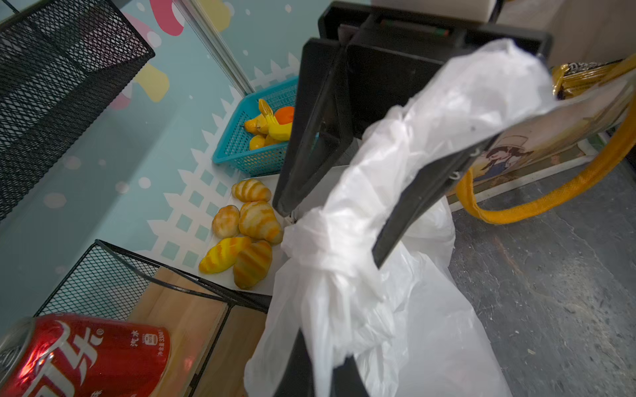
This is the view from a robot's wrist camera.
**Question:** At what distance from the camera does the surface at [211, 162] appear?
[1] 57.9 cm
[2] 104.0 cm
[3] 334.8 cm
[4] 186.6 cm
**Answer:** 1

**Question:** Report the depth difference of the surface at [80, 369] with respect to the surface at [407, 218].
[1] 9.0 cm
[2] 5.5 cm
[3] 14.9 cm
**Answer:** 1

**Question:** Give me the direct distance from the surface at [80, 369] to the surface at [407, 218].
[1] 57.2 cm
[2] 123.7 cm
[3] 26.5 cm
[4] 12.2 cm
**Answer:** 3

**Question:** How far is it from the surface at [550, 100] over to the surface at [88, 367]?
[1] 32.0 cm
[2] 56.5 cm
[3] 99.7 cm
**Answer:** 1

